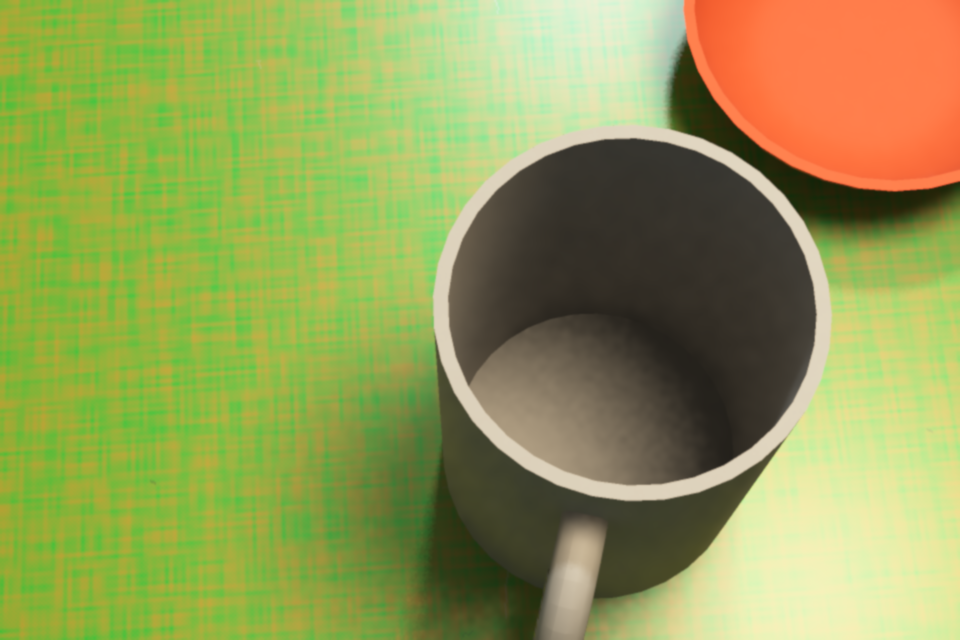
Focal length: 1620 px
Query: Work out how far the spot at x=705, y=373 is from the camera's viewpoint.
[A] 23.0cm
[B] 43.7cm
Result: B
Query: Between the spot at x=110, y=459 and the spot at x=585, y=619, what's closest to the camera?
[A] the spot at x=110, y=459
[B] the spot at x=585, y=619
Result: B
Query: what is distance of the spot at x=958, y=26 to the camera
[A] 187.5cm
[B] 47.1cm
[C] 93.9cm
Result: B
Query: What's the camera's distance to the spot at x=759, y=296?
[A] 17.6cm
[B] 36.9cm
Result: B
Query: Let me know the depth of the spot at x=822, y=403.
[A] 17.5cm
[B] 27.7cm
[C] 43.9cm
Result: C
